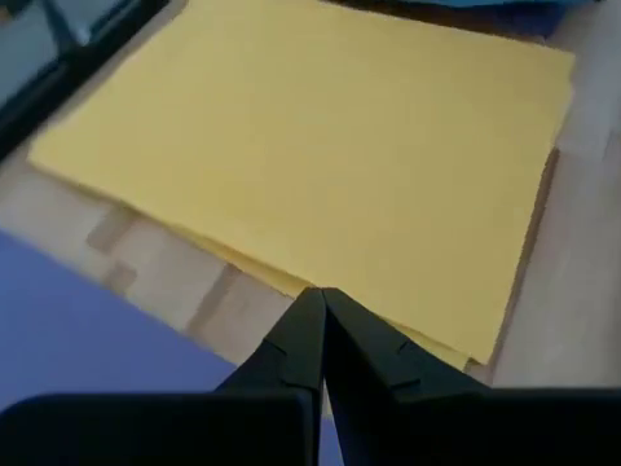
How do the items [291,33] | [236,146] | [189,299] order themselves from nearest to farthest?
[189,299]
[236,146]
[291,33]

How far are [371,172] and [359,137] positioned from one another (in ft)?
0.104

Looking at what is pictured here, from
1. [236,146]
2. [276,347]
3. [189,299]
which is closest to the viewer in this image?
[276,347]

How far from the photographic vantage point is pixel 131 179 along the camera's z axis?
10.90 inches

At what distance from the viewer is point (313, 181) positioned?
27.5 centimetres

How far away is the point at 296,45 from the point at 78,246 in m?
0.229

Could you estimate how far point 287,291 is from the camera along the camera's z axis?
0.236 meters

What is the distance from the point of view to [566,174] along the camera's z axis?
27.7 cm

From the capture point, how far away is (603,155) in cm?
28.4

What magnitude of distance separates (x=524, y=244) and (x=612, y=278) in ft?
0.158

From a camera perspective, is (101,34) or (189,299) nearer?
(189,299)

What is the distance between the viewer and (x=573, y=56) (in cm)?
33.1

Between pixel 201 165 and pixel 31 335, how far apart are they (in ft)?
0.473

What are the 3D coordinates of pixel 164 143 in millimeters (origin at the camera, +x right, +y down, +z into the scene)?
(-104, -64, 293)

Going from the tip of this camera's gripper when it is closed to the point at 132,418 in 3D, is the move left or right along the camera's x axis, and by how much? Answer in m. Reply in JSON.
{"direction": "left", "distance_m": 0.019}

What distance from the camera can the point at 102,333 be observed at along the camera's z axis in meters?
0.224

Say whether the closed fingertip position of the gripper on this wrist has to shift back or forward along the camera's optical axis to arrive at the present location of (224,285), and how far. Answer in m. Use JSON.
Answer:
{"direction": "forward", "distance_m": 0.129}

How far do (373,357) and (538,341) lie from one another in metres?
0.191

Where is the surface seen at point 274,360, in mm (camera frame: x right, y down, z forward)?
(-6, 21, 67)

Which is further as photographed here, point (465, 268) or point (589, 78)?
point (589, 78)

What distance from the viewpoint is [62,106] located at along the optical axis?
0.313 metres

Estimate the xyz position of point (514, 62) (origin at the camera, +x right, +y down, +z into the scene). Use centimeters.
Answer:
(15.6, -13.1, 32.9)

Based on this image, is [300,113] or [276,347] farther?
[300,113]

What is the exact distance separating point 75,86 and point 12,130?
0.059m

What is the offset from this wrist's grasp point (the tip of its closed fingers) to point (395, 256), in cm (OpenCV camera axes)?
(4.5, -0.6, 13.7)

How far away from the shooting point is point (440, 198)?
0.267m

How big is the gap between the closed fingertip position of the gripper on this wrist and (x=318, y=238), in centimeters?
14.5
